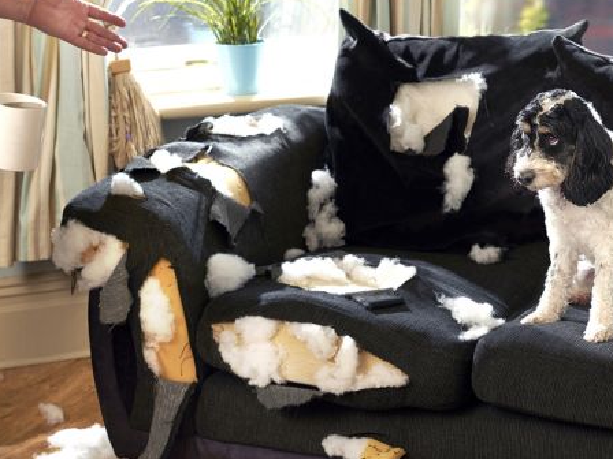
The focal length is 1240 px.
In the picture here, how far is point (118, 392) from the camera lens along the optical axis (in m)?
2.80

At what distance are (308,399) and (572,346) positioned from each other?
0.56 metres

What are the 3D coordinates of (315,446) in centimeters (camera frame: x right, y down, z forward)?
(2, 46, 266)

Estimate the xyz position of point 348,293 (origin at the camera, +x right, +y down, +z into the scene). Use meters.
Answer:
(0.09, 0.14, 2.71)

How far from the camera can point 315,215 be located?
313cm

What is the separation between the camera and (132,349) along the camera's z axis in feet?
9.09

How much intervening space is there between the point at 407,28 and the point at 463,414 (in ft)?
4.71

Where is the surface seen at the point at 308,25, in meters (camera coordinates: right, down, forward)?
(0.01, -0.62, 3.78)

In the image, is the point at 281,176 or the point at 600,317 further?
the point at 281,176

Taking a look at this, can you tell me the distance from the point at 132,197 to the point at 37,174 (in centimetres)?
79

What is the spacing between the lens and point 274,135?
3123 millimetres

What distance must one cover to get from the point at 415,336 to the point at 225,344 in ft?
1.39

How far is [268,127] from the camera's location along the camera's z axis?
3.14 metres

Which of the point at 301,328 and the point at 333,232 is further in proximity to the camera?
the point at 333,232

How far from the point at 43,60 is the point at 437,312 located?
1.35 m

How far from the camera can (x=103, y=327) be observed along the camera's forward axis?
2.72 m

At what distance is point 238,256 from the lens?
9.28 ft

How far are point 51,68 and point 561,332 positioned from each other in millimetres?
1591

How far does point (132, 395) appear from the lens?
281 cm

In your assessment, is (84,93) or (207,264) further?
(84,93)

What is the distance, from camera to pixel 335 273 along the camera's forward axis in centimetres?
281
